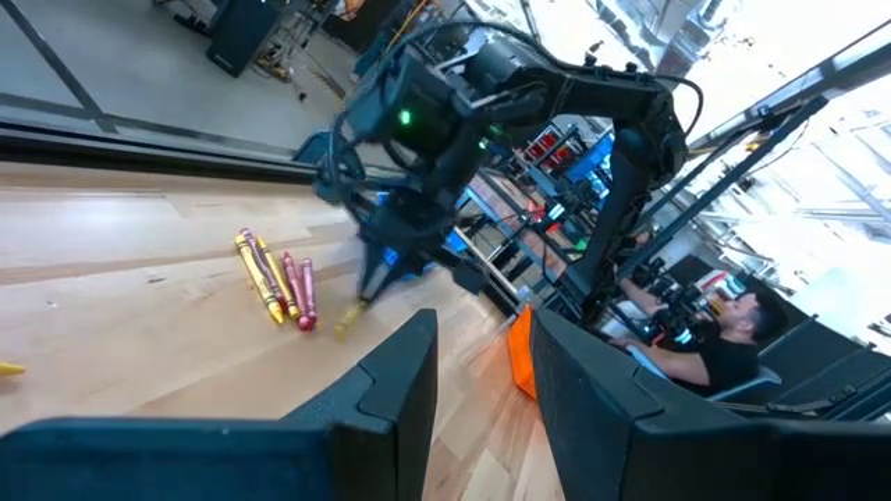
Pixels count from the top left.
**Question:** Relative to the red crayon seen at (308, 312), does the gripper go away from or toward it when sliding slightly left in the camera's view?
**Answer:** Toward

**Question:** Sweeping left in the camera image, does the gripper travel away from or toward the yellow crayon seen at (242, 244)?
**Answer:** Toward

